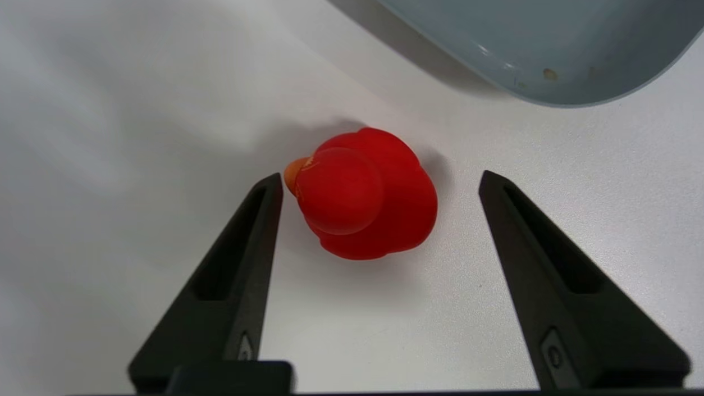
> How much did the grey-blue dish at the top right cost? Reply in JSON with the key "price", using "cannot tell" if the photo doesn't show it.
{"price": "cannot tell"}
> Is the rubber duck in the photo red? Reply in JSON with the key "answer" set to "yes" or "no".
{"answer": "yes"}
> I'd like the distance from the camera to the spot at pixel 520,49. (Unit: mm) Digits only.
139
> In this picture, how far from the camera is the grey plate near 554,46, in mm? Digits only.
138
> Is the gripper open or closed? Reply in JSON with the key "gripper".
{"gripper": "open"}
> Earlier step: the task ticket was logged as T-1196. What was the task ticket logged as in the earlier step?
The task ticket was logged as T-1196.
